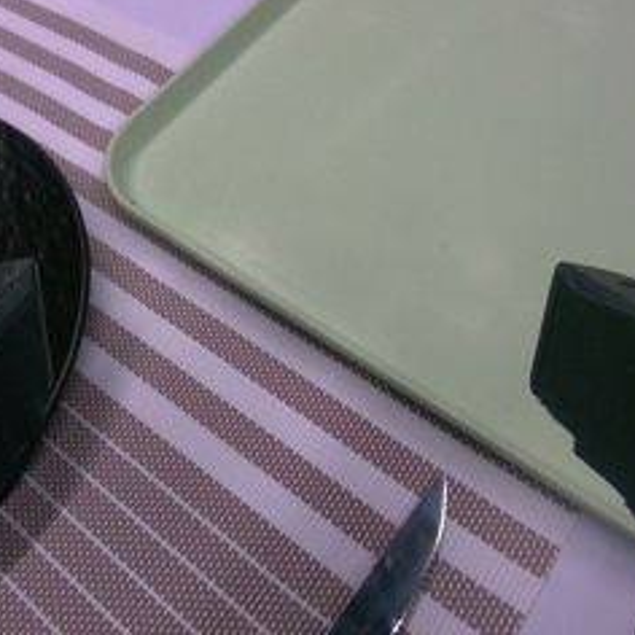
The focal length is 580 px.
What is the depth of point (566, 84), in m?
0.24
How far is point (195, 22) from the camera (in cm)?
28.5
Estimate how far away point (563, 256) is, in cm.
20.6
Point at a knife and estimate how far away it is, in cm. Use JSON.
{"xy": [378, 609], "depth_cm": 16.3}
